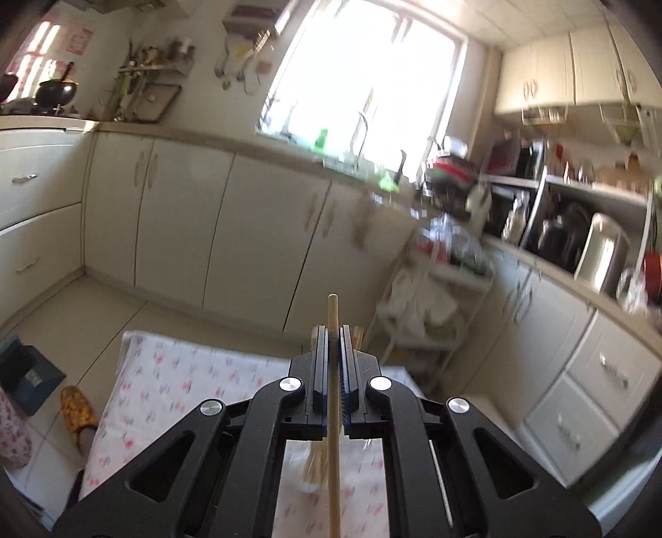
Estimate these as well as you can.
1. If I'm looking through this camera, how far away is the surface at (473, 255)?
839mm
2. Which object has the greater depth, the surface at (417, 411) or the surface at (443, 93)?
the surface at (443, 93)
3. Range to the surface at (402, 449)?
49mm
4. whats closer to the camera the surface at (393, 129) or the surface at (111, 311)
the surface at (111, 311)
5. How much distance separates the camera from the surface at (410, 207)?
928mm
